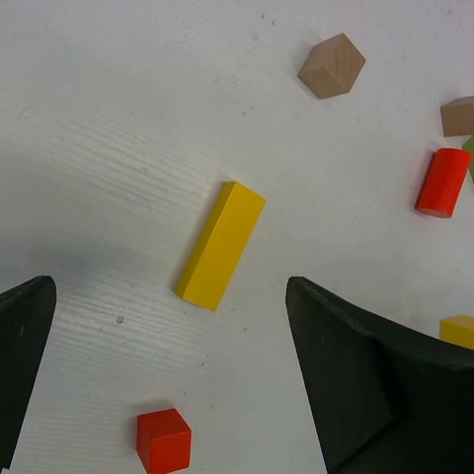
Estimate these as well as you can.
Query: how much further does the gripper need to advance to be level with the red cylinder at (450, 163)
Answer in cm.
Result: About 15.2 cm
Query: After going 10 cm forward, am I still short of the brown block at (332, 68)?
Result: Yes
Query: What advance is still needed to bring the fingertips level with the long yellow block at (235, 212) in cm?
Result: About 8.2 cm
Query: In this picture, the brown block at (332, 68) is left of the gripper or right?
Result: Right
